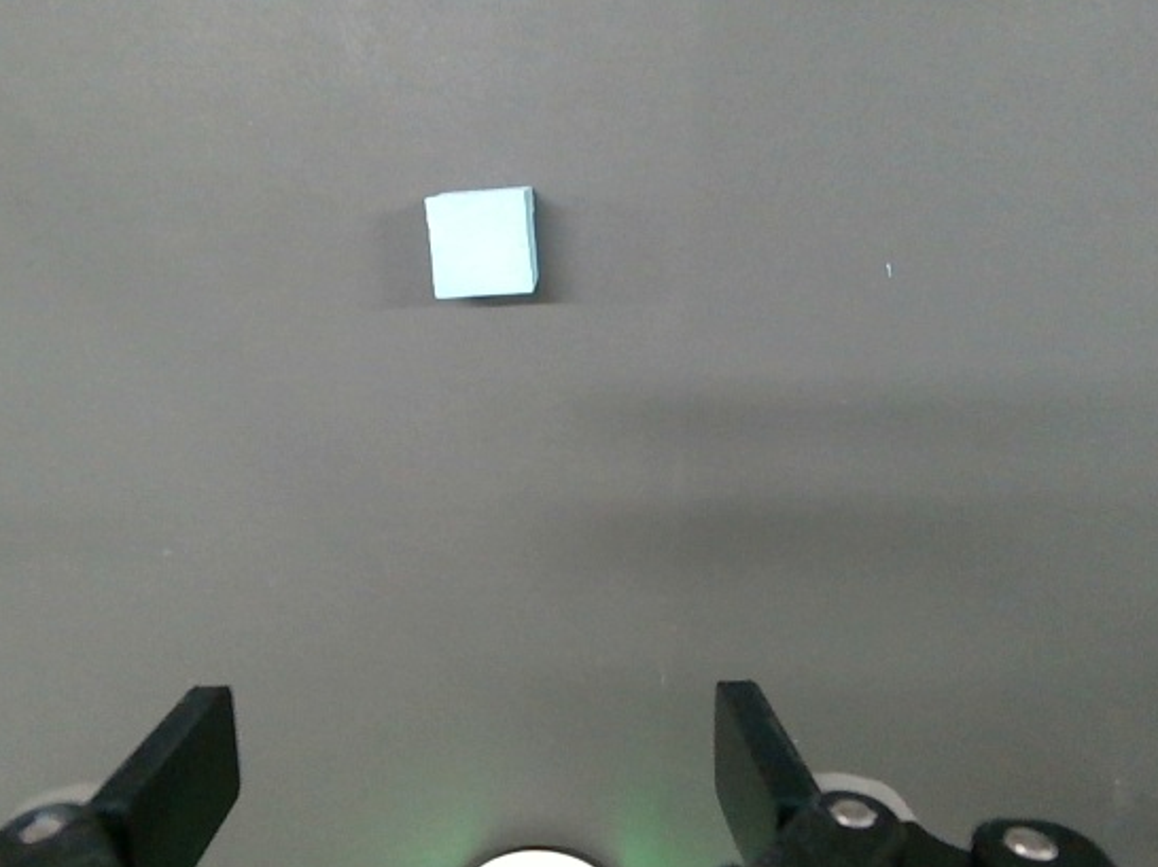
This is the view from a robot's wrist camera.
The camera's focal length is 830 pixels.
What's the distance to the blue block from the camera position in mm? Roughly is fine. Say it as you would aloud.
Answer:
Four hundred ninety millimetres.
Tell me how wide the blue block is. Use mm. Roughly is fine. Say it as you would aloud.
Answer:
Sixty-two millimetres.
